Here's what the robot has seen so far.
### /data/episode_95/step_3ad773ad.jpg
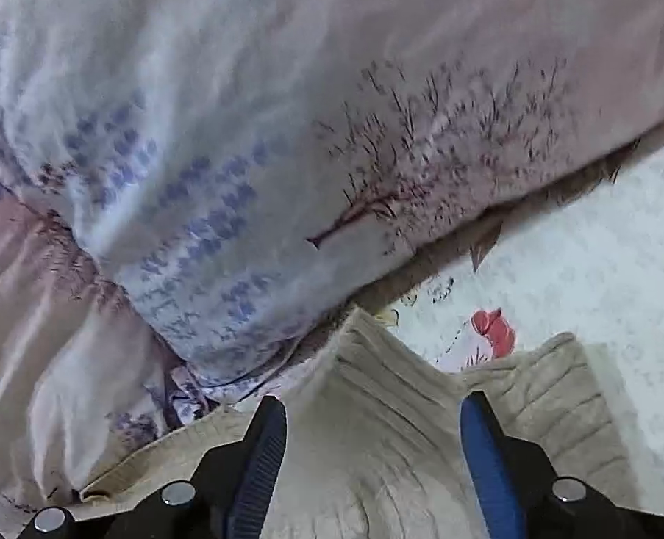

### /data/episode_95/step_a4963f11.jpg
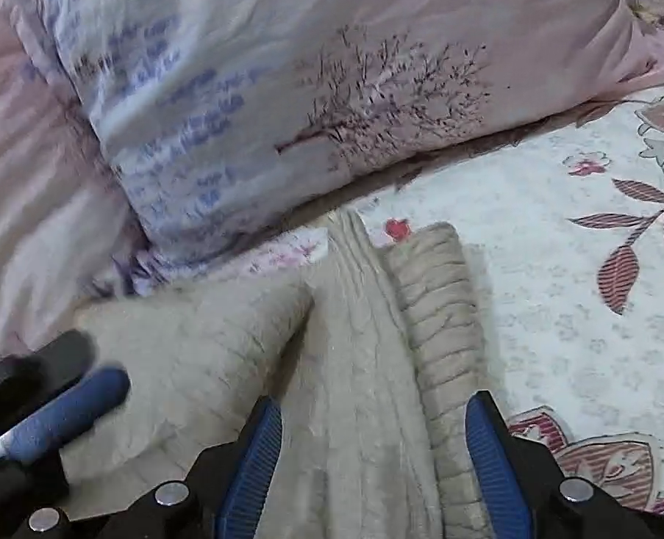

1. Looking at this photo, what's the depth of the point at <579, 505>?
Approximately 2.5 inches.
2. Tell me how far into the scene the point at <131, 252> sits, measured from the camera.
Approximately 14.1 inches.
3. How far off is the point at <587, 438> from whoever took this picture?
Approximately 5.3 inches.
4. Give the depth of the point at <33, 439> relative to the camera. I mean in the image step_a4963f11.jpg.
Approximately 4.3 inches.
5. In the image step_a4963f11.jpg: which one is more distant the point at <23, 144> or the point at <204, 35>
The point at <23, 144>.
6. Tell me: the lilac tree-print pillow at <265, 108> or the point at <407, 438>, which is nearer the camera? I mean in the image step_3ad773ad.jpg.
The point at <407, 438>.
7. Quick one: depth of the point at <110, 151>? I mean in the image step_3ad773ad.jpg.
Approximately 7.8 inches.
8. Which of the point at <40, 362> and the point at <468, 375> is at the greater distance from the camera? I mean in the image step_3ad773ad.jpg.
The point at <40, 362>.
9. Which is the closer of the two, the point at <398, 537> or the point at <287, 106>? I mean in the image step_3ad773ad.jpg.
The point at <398, 537>.
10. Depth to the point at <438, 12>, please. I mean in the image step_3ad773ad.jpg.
Approximately 5.9 inches.
